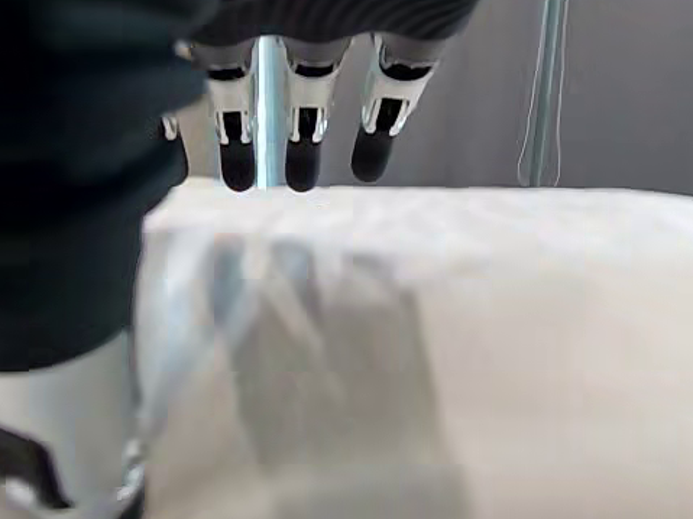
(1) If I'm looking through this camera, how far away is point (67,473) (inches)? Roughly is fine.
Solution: 4
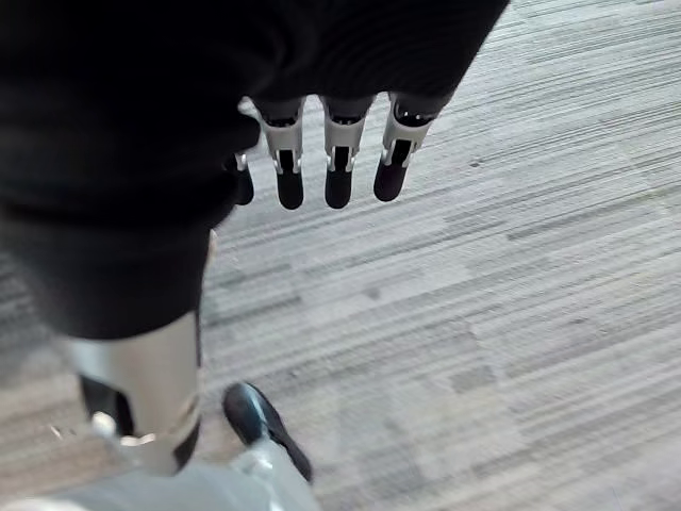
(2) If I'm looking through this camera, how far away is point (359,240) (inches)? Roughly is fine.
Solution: 26
